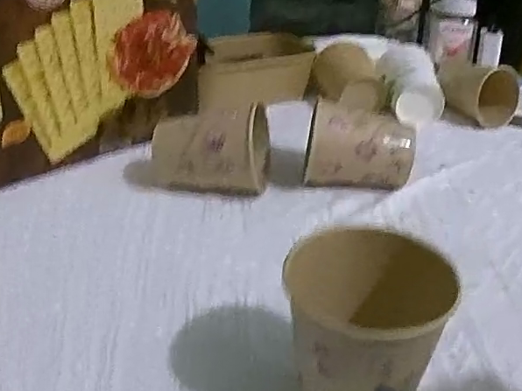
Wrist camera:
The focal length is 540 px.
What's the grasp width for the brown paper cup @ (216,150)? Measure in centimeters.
I'd put it at 6.2 centimeters.
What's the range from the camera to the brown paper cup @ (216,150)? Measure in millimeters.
Around 390 millimeters.
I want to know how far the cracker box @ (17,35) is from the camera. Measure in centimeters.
Depth: 35.2 centimeters.
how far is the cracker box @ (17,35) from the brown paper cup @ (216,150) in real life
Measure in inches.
About 7.9 inches apart.
